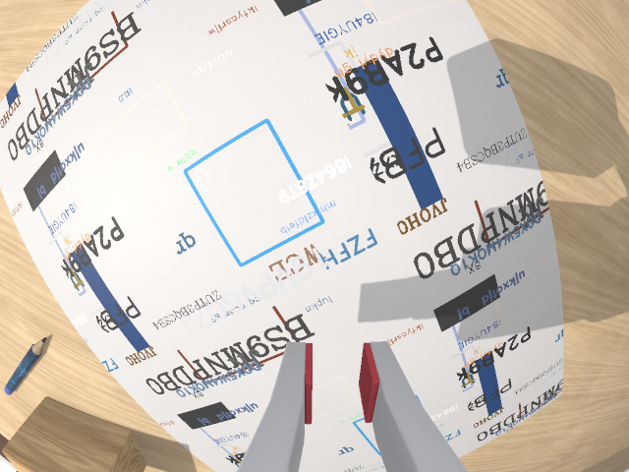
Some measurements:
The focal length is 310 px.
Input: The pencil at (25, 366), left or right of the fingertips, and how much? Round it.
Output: It's 17 centimeters to the left.
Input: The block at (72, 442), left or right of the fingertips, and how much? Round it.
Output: It's 14 centimeters to the left.
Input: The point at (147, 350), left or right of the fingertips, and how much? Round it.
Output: It's 8 centimeters to the left.
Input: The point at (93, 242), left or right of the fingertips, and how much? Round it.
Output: It's 9 centimeters to the left.
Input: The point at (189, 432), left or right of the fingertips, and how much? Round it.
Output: It's 7 centimeters to the left.
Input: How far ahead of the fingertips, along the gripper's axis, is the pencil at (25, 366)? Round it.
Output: 2 centimeters in the pointing direction.
